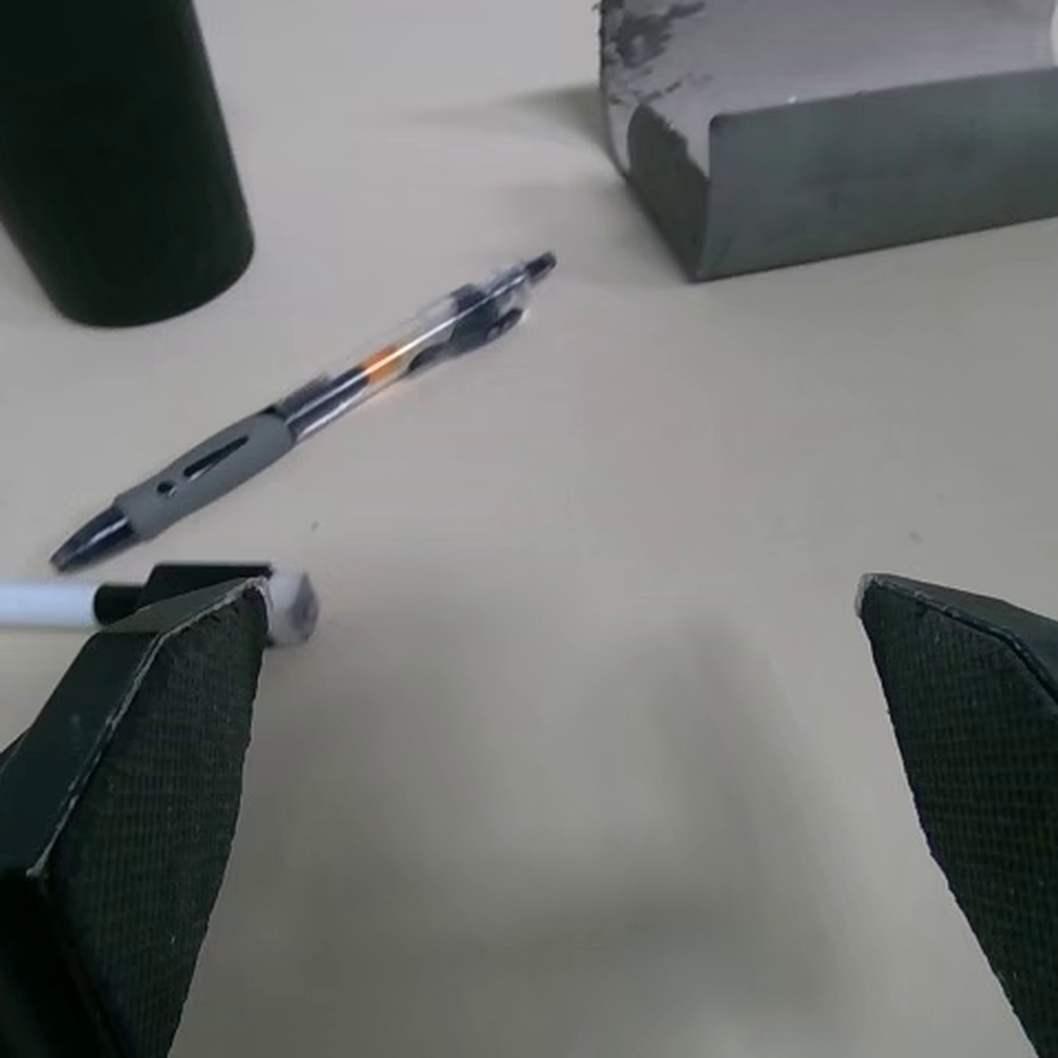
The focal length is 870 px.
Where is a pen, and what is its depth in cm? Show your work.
Position in the image: (468, 318)
Edges: (50, 560), (553, 270)
Size in pixels = √((553 − 50)² + (560 − 270)²) = 581 px
Real size ≈ 15.2 cm
Distance = focal length × real size ÷ size in pixels = 870 × 15.2 ÷ 581 = 22.8 cm
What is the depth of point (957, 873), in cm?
8.2
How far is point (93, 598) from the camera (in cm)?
17.6
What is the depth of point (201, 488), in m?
0.195
